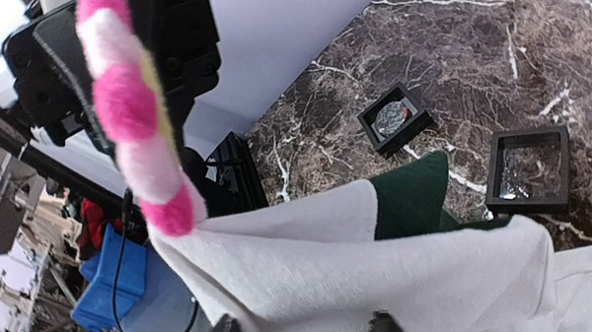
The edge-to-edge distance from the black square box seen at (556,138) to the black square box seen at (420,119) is 8.6 centimetres.
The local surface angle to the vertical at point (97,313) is 1 degree.
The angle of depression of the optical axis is 35 degrees.
